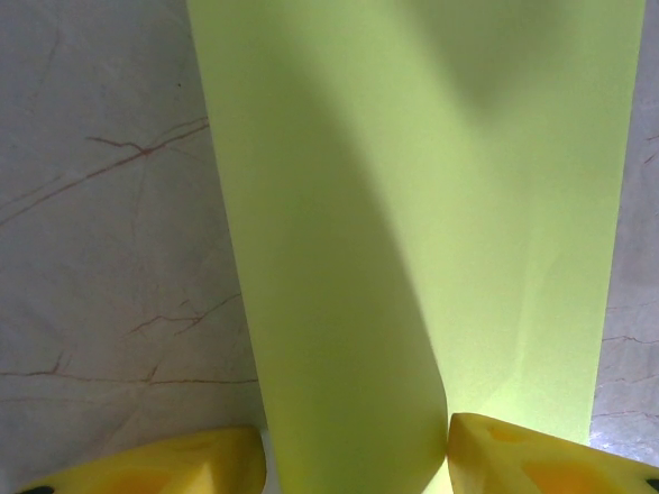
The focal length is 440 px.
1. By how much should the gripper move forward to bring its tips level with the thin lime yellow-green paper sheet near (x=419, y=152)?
1.2 cm
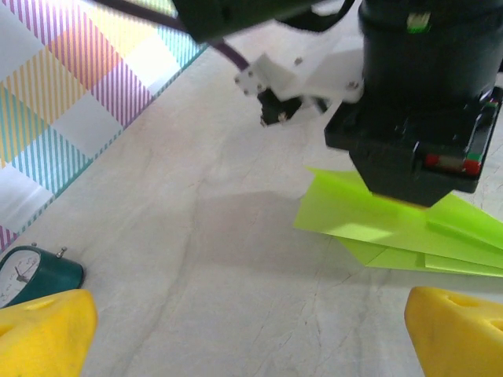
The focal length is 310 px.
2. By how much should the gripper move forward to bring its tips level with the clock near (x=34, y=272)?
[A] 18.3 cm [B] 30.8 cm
A
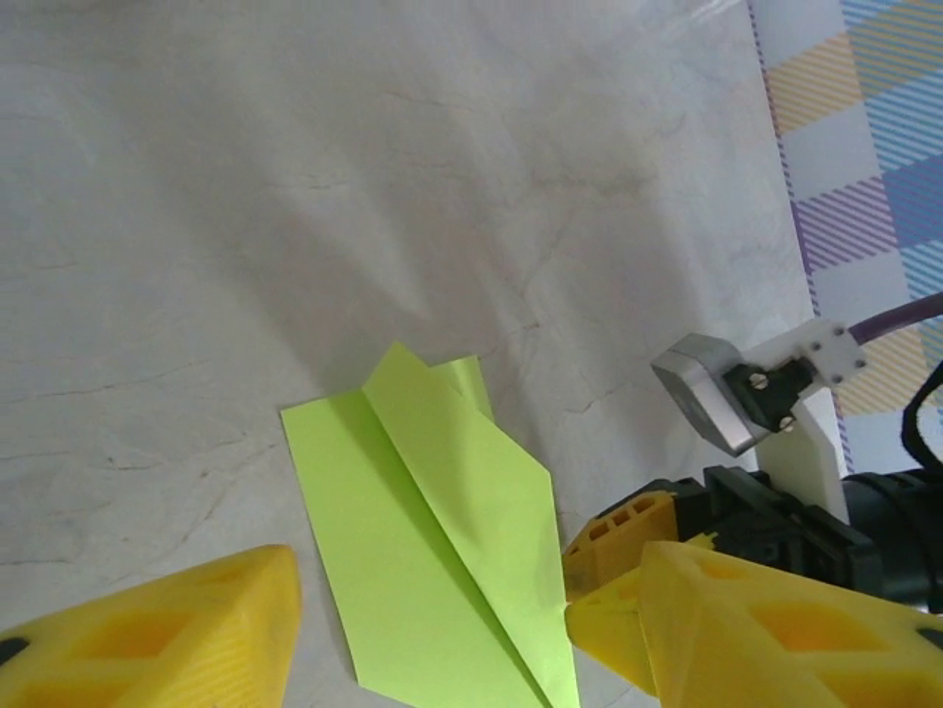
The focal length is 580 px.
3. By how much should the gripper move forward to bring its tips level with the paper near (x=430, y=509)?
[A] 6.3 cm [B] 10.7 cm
B
